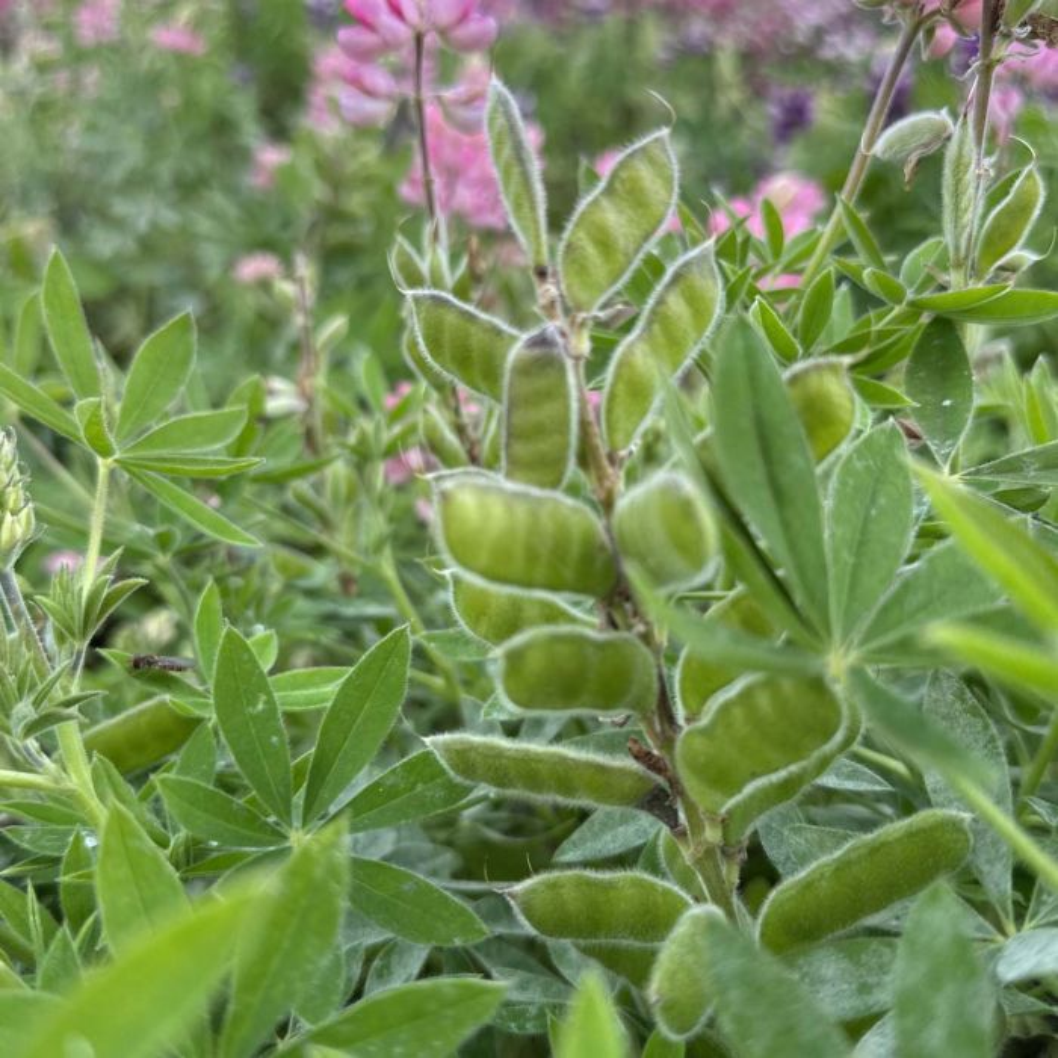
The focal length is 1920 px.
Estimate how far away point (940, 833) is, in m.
0.30
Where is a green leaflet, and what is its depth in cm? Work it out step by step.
Position in the image: (768, 463)
Edge pixels: (729, 333), (819, 626)
Size in pixels = √((819 − 729)² + (626 − 333)²) = 307 px
Actual size ≈ 4.5 cm
Distance = focal length × actual size / size in pixels = 1920 × 4.5 / 307 = 28.1 cm
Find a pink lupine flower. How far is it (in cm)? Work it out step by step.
Position in the image: (782, 198)
Edge pixels: (711, 221), (824, 194)
Size in pixels = √((824 − 711)² + (221 − 194)²) = 116 px
Actual size ≈ 3.9 cm
Distance = focal length × actual size / size in pixels = 1920 × 3.9 / 116 = 64.6 cm
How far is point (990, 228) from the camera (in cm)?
37.5
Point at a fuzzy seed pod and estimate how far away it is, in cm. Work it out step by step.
Position in the image: (543, 771)
Edge pixels: (431, 747), (652, 789)
Size in pixels = √((652 − 431)² + (789 − 747)²) = 225 px
Actual size ≈ 3.5 cm
Distance = focal length × actual size / size in pixels = 1920 × 3.5 / 225 = 29.9 cm
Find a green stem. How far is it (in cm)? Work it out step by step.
Position in the image: (865, 147)
Edge pixels: (804, 289), (916, 17)
Size in pixels = √((916 − 804)² + (289 − 17)²) = 294 px
Actual size ≈ 6.3 cm
Distance = focal length × actual size / size in pixels = 1920 × 6.3 / 294 = 41.1 cm
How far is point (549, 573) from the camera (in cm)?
27.3
